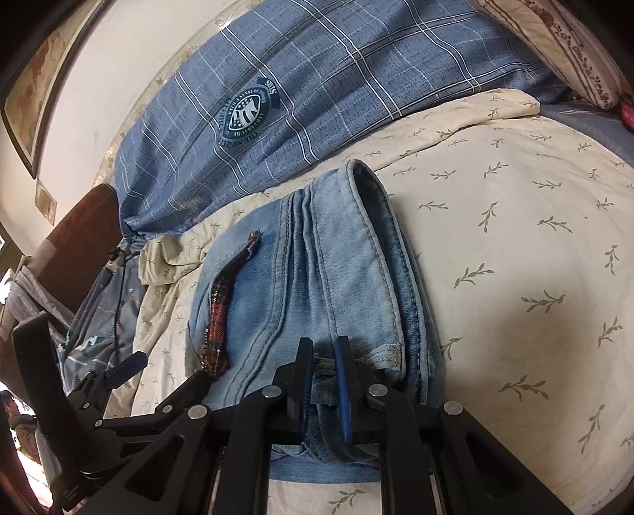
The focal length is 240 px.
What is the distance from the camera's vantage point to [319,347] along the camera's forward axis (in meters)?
0.127

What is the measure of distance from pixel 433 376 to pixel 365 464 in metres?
0.058

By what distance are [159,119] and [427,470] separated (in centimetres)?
71.6

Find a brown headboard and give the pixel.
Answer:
(75, 238)

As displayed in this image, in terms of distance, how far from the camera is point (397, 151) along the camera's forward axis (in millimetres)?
267

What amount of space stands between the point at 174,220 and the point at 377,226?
1.755ft

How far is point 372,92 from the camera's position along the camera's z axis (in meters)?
0.303

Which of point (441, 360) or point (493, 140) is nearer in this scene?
point (441, 360)

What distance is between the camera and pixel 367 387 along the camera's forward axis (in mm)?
83

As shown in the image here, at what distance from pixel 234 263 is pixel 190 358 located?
0.276ft

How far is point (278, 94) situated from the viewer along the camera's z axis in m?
0.342

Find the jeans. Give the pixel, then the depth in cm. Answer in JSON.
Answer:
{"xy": [317, 277], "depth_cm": 14.8}

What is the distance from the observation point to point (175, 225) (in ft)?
1.688

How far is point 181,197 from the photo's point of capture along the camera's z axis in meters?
0.444

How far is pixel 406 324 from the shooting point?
0.117 meters

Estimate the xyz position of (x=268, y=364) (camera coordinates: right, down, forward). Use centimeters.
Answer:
(-3.0, 4.9, 13.0)

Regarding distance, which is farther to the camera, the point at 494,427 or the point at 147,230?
the point at 147,230

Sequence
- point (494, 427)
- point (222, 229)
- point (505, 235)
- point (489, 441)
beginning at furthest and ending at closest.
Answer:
point (222, 229), point (505, 235), point (494, 427), point (489, 441)

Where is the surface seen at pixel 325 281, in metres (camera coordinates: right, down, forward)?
(0.002, 0.002, 0.142)
